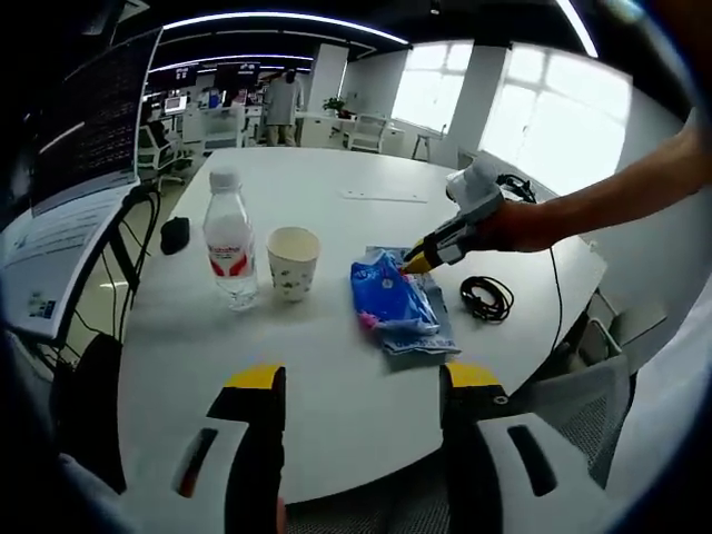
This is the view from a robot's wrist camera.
> What's the depth to the printed paper cup located at <294, 263> in cm?
Somewhere near 25.4 cm.
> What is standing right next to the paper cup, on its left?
A clear plastic bottle
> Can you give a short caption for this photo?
A hand holds a gripper tool over a blue package on a white table in an office.
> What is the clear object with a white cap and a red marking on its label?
A plastic water bottle
